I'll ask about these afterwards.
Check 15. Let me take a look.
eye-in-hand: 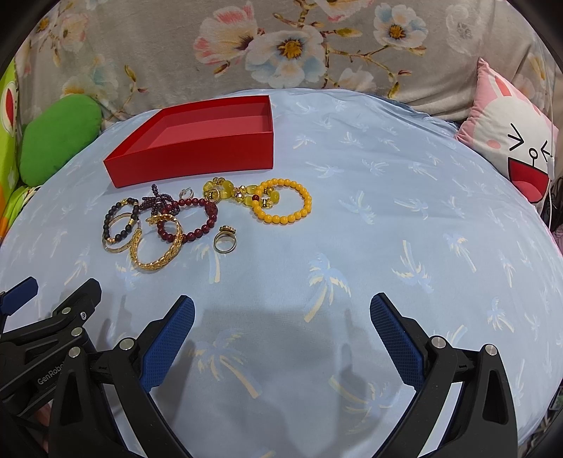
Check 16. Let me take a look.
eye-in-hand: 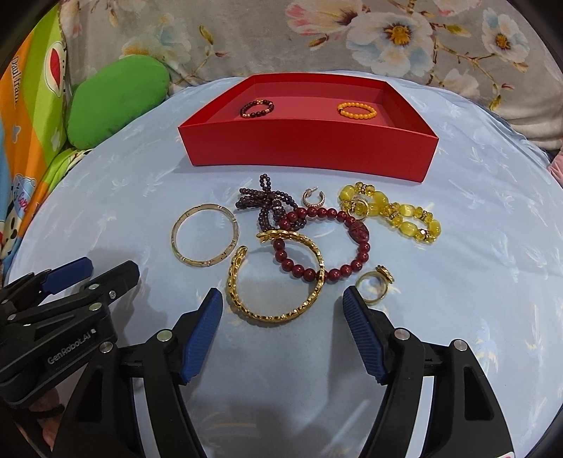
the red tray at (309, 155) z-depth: 179 millimetres.
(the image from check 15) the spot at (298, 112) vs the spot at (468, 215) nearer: The spot at (468, 215).
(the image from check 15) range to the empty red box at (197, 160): 239 millimetres.
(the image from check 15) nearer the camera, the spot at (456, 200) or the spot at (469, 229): The spot at (469, 229).
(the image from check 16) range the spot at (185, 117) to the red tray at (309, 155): 294 millimetres.
